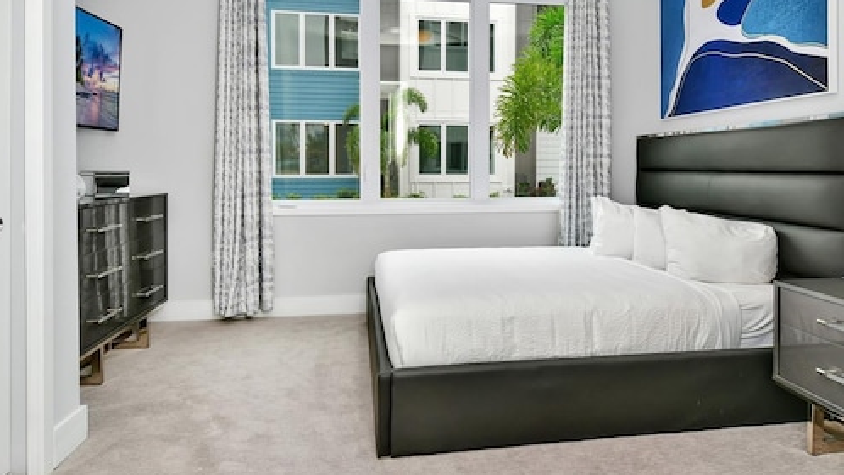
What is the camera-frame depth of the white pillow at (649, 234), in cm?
308.6
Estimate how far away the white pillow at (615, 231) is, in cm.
333.4
